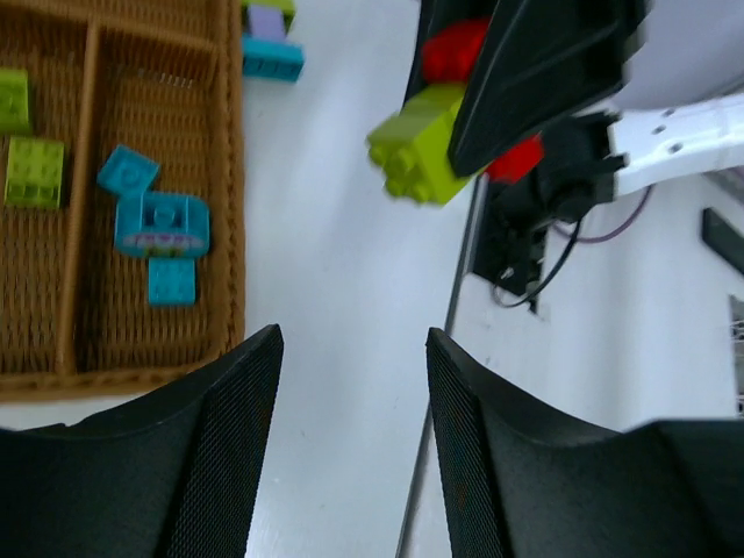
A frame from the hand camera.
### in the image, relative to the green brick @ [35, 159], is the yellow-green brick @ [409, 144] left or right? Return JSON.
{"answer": "right"}

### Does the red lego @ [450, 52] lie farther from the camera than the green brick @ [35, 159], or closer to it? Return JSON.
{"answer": "closer"}

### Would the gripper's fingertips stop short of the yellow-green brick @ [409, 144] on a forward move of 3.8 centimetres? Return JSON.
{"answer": true}

